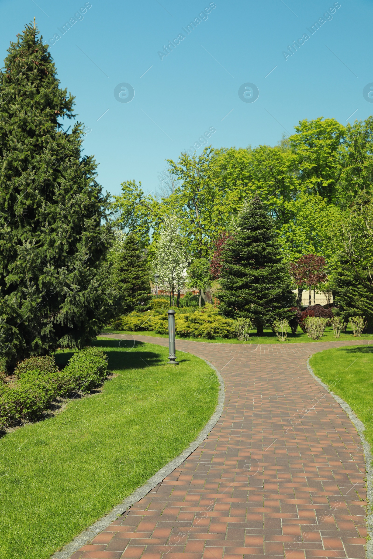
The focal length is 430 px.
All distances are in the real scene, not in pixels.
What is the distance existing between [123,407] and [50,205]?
5390 millimetres

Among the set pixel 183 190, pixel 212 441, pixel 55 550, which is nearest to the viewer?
pixel 55 550

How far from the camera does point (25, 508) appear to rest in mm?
4582

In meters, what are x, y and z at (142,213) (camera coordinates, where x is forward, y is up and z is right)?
(40.94, 6.30, -4.14)

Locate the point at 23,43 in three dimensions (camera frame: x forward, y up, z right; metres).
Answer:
(11.59, 6.32, -4.38)

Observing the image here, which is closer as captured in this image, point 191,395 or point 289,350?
point 191,395

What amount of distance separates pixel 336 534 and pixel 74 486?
2.90 meters

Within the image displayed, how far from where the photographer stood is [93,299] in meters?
11.0

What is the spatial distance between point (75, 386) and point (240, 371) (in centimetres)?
529

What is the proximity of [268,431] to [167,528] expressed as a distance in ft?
11.2

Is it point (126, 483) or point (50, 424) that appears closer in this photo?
point (126, 483)

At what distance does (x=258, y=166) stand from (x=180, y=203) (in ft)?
32.8

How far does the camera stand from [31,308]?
399 inches

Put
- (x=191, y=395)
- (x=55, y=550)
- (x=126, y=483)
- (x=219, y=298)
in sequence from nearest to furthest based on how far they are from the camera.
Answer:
1. (x=55, y=550)
2. (x=126, y=483)
3. (x=191, y=395)
4. (x=219, y=298)

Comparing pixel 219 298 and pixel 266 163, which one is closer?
pixel 219 298

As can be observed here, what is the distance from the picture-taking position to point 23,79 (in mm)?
11312

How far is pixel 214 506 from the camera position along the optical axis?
4582 millimetres

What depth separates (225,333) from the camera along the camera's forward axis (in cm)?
2183

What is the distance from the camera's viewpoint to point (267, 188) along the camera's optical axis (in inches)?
1667

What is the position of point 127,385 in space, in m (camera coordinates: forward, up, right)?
(10.49, -2.58, -1.42)

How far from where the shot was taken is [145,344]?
19.6 m

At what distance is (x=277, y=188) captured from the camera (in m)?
42.7

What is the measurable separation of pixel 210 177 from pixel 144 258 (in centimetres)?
1095
